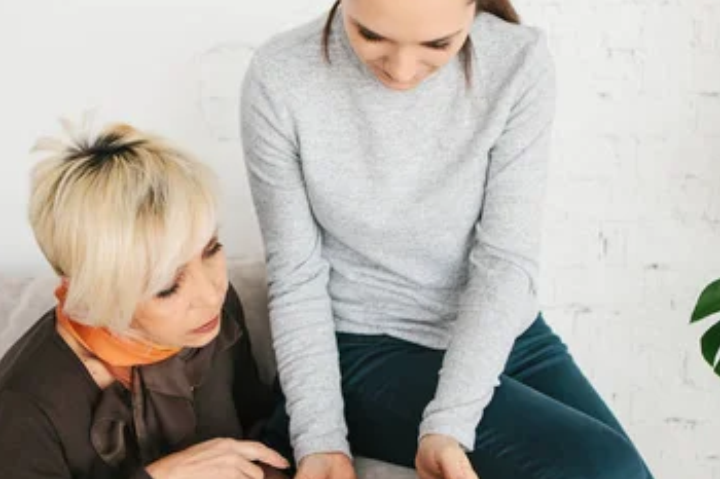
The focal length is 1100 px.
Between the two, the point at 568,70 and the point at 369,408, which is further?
the point at 568,70

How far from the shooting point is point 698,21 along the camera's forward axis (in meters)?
1.96

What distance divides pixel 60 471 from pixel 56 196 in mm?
319

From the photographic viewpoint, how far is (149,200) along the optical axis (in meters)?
1.26

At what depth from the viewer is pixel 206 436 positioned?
145cm

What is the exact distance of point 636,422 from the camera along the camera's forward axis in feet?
7.24

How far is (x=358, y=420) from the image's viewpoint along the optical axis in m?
1.47

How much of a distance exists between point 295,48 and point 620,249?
2.97 feet

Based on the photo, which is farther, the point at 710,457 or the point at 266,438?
the point at 710,457

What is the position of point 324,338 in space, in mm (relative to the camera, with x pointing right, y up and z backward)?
(-48, -131, -1471)

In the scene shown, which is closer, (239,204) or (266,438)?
(266,438)

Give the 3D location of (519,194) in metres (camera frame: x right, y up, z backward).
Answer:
(0.22, 0.06, -1.49)

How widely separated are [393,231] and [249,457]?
0.36m

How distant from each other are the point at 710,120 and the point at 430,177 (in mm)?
780

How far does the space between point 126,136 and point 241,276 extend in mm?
488

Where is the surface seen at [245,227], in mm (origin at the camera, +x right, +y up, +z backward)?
(-214, 23, -2060)

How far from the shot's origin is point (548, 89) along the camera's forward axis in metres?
1.48

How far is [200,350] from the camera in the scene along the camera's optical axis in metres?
1.44

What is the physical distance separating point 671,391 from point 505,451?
3.13 feet

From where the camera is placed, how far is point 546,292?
2120mm

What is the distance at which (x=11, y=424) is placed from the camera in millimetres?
1274
